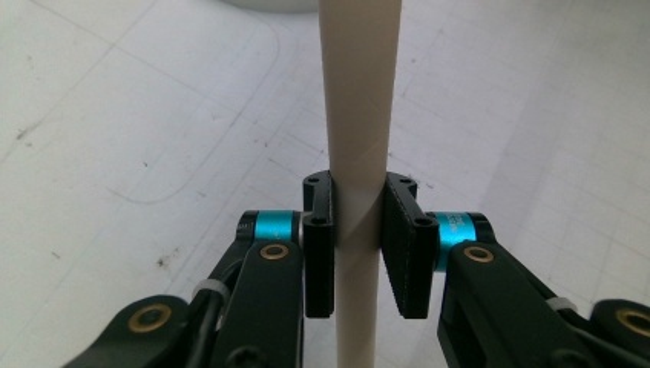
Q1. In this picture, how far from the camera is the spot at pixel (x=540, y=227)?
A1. About 7in.

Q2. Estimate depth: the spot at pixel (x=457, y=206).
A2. About 7in.

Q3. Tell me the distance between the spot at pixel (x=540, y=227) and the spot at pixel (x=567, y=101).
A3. About 3in.

